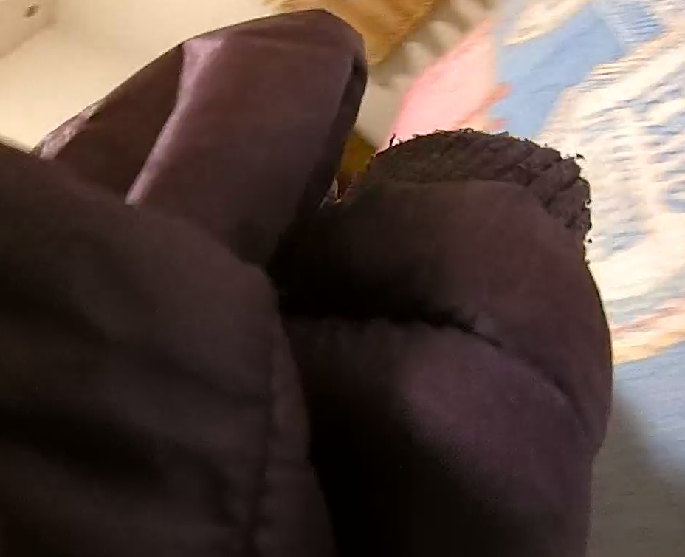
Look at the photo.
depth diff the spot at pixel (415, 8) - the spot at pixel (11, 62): -0.38 meters.
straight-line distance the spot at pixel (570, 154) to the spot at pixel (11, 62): 3.17 meters.
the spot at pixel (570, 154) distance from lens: 0.37 meters.
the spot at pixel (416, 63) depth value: 2.02 meters.
